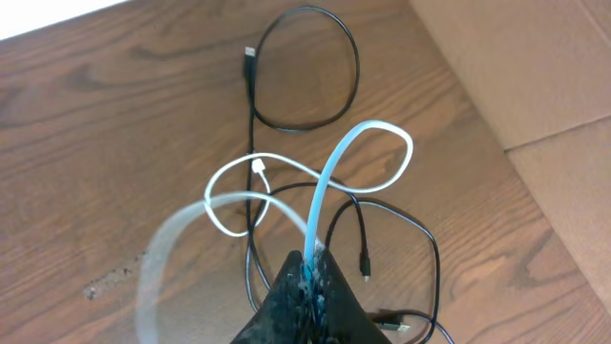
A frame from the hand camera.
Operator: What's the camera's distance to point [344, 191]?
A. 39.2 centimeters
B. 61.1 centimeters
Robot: A
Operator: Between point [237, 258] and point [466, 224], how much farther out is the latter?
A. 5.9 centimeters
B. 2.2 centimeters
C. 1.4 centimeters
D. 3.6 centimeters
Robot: A
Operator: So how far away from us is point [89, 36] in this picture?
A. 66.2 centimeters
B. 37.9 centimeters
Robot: B
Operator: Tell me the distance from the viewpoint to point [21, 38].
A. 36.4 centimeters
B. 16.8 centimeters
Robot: A
